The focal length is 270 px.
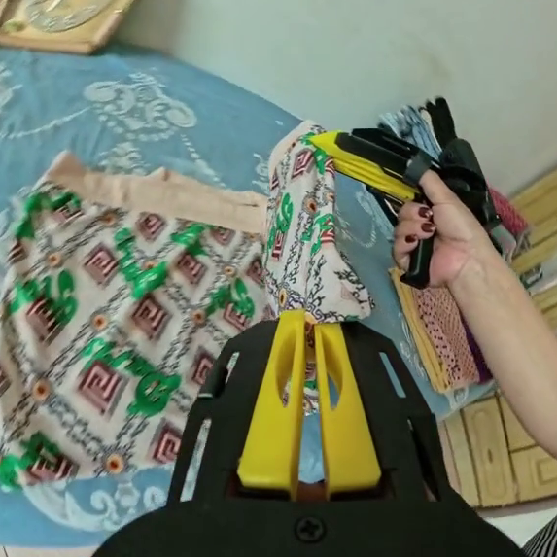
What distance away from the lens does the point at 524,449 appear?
0.98 m

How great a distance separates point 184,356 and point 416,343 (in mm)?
517

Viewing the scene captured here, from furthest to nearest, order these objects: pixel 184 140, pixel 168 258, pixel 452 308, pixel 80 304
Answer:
pixel 452 308 > pixel 184 140 > pixel 168 258 > pixel 80 304

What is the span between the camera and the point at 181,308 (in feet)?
0.98

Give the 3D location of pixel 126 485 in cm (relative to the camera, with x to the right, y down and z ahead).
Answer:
(-13.5, 16.5, 16.6)

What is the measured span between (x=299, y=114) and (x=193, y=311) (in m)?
0.84

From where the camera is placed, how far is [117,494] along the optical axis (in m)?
0.16

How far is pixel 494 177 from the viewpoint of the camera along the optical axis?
3.812 feet

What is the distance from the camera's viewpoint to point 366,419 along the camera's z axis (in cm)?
6.9

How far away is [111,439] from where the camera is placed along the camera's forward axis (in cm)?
18.1

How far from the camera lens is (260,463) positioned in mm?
58

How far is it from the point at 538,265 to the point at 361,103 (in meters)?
1.38

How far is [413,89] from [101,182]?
102.4cm

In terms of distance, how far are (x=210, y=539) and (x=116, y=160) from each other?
1.487ft

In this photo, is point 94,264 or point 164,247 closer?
point 94,264

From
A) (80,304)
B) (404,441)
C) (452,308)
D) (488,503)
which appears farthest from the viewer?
(488,503)

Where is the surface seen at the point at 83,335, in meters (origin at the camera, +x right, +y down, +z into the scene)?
(-0.186, 0.046, 0.217)

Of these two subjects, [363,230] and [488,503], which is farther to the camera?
[488,503]

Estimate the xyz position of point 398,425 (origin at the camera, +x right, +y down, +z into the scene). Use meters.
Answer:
(0.034, 0.041, 0.064)

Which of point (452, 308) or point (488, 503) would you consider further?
point (488, 503)

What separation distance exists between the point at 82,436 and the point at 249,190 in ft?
1.48

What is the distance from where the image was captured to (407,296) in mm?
614

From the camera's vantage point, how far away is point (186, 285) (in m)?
0.32
